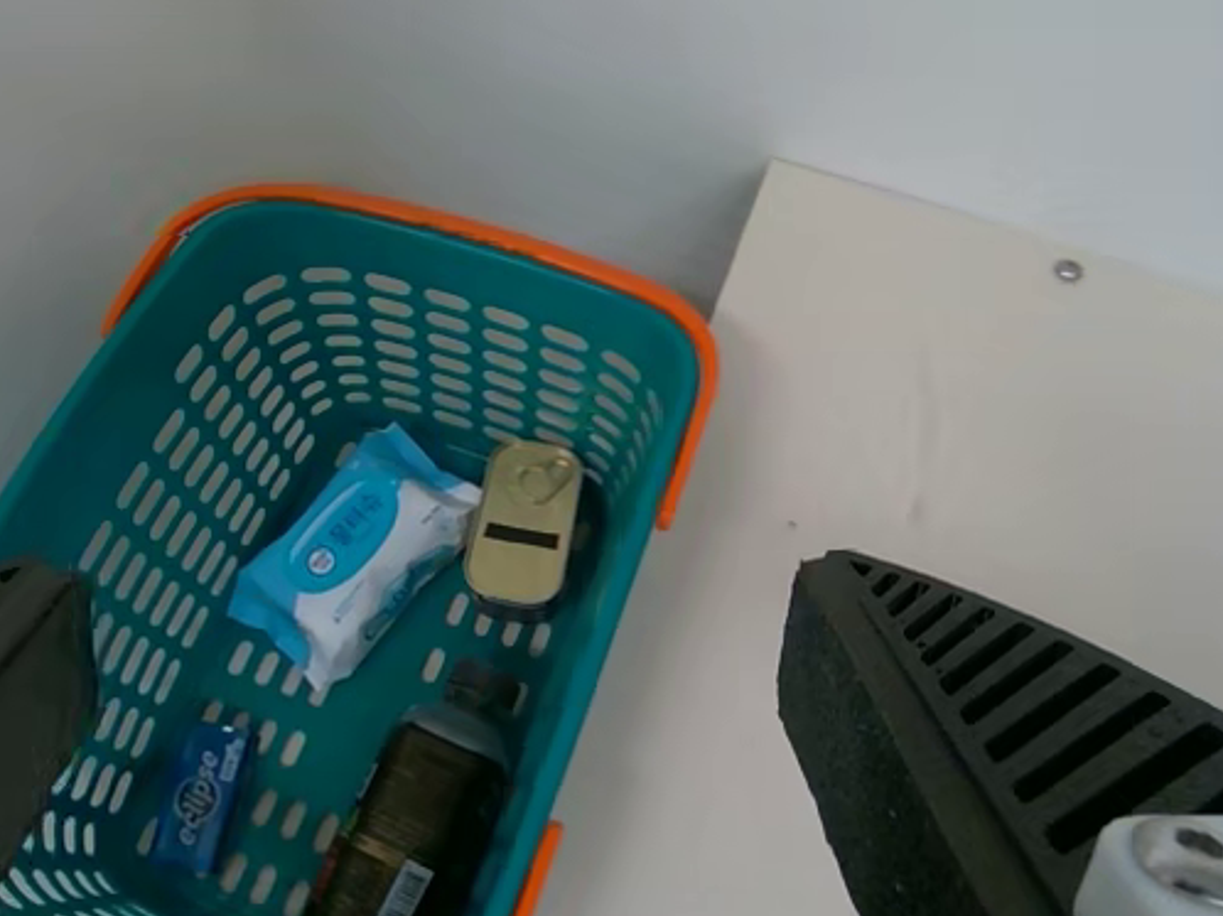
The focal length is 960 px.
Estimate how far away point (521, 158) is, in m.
0.618
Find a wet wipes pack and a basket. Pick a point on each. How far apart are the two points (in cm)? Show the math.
Wet wipes pack: at (352, 558), depth ~ 54.0 cm
Basket: at (403, 217), depth ~ 47.9 cm
Difference in the image plane ~ 17.8 cm
Depth difference = 54.0 - 47.9 = 6.1 cm
Total distance = sqrt(difference in the image plane**2 + depth difference**2) = sqrt(17.8**2 + 6.1**2) = 18.8 cm
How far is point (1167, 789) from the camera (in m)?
0.073
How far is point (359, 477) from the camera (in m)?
0.561
